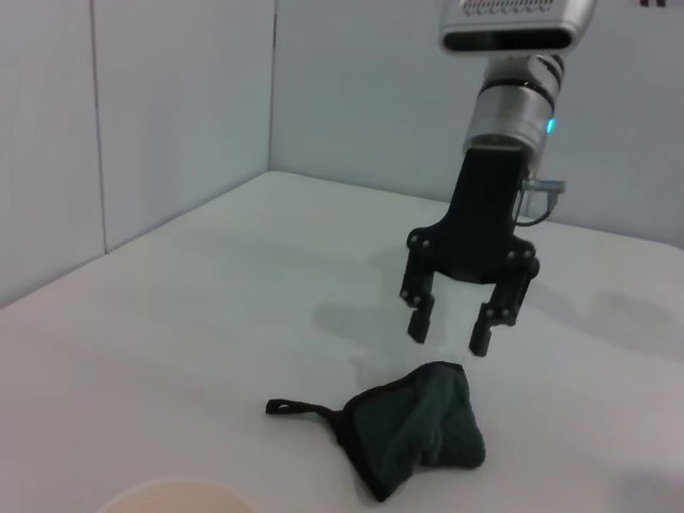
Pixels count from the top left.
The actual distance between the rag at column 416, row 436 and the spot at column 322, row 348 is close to 147 mm.
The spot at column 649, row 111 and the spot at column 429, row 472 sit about 594 mm from each other.
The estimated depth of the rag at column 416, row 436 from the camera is 417 mm.
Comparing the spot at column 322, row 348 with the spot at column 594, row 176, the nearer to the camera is the spot at column 322, row 348.
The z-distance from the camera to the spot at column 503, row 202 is 425 mm.
